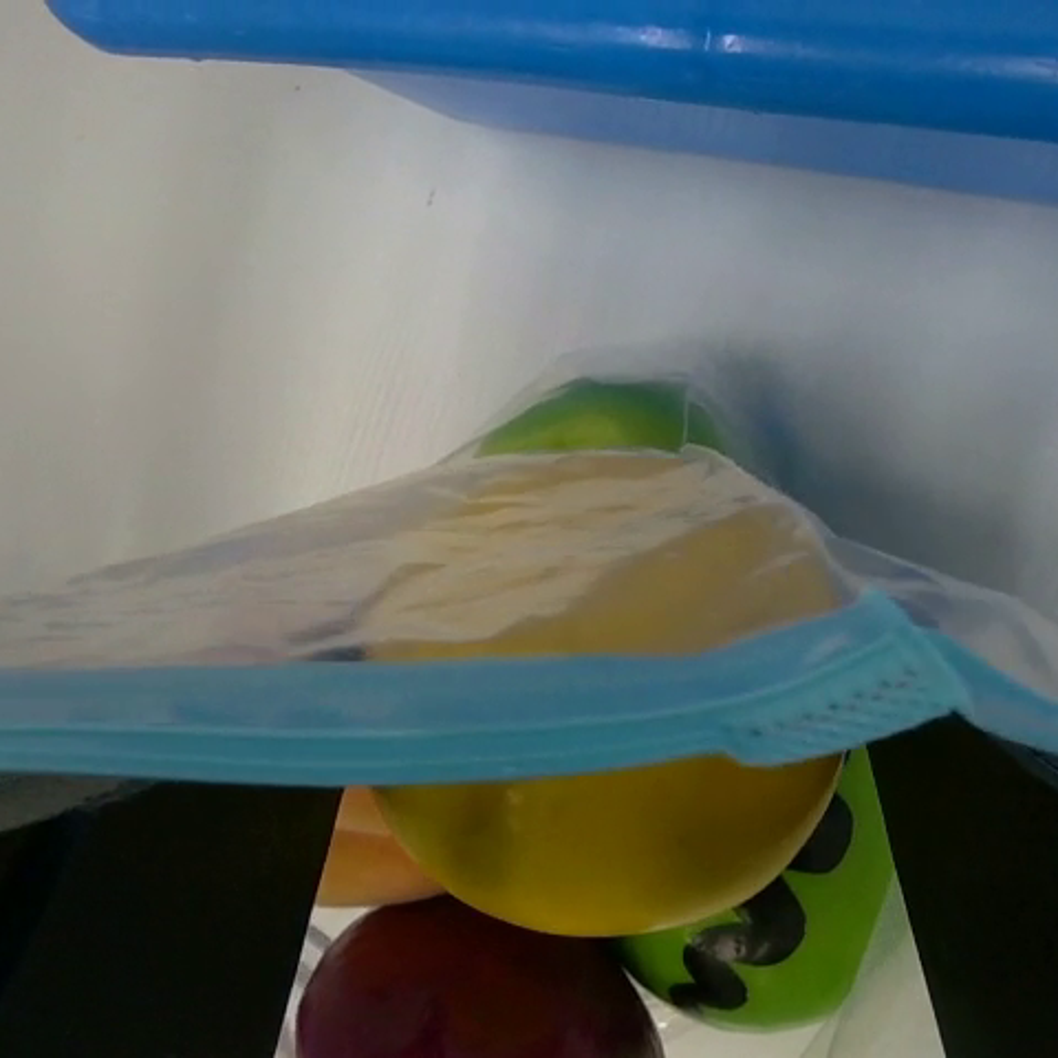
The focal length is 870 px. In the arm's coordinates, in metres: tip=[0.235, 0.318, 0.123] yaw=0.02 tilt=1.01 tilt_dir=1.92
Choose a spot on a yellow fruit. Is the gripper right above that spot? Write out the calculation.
Yellow fruit: pixel (633, 865)
Going straight down, the gripper lands at: (787, 628)
Gap right in the image ≈ 0.020 m (as if seen from straight overhead; perspective puts the point's pixel left of the landing spot)
Gap up in the image ≈ -0.024 m
Image right, in the arm's axes = (cos(yaw), sin(yaw)) = (cos(0.02), sin(0.02)) = (1.000, 0.020)
Image up, in the arm's axes = (-sin(yaw), cos(yaw)) = (-0.020, 1.000)
Move = gap right × image right + gap up × image up = 0.020 × (1.000, 0.020) + (-0.024) × (-0.020, 1.000) = (0.020, -0.024) m
Goal = tip + move = (0.235, 0.318) + (0.020, -0.024) = (0.255, 0.294) m
Length of the move = √(0.020² + (-0.024)²) = 0.031 m
Lined up (within 0.02 m)? 0.031 ≥ 0.02, so no
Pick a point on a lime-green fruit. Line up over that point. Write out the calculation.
Lime-green fruit: pixel (770, 964)
Going straight down, the gripper lands at: (787, 628)
Gap right in the image ≈ 0.019 m
Gap up in the image ≈ -0.061 m
Image right, in the arm's axes = (cos(yaw), sin(yaw)) = (cos(0.02), sin(0.02)) = (1.000, 0.020)
Image up, in the arm's axes = (-sin(yaw), cos(yaw)) = (-0.020, 1.000)
Move = gap right × image right + gap up × image up = 0.019 × (1.000, 0.020) + (-0.061) × (-0.020, 1.000) = (0.020, -0.061) m
Goal = tip + move = (0.235, 0.318) + (0.020, -0.061) = (0.255, 0.257) m
Length of the move = √(0.020² + (-0.061)²) = 0.064 m
Lined up before the move (within 0.02 m)? 0.064 ≥ 0.02, so no
